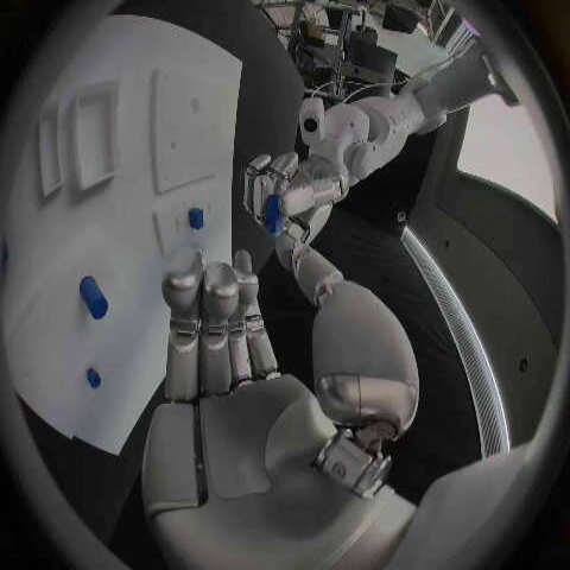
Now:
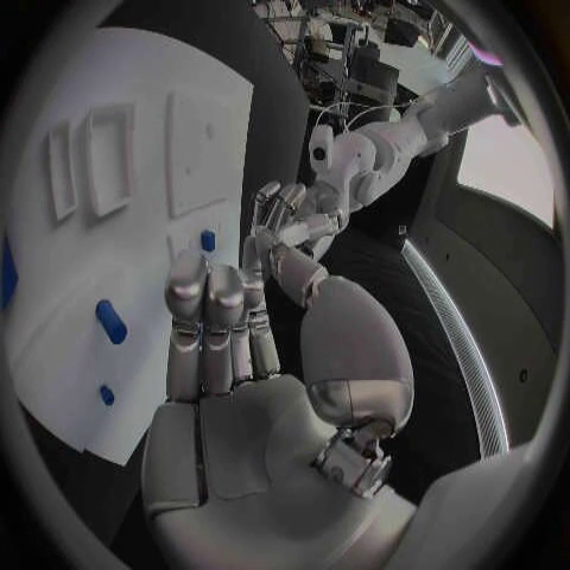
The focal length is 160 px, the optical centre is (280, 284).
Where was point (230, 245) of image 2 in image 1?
[221, 223]
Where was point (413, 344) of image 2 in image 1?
[413, 331]
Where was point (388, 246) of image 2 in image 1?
[388, 233]
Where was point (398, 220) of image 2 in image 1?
[397, 207]
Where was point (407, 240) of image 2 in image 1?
[407, 227]
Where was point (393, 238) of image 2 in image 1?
[392, 225]
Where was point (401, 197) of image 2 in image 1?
[401, 184]
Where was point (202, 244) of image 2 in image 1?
[189, 220]
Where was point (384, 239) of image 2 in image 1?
[383, 226]
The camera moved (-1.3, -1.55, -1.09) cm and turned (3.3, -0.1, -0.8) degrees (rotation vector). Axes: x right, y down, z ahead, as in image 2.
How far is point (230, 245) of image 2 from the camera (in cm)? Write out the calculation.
Same point in image 1: (221, 223)
Lens distortion: too large to triangulate
Depth ≈ 31.1 cm
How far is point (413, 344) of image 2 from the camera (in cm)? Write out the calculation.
Same point in image 1: (413, 331)
Lens distortion: too large to triangulate
Depth ≈ 99.6 cm
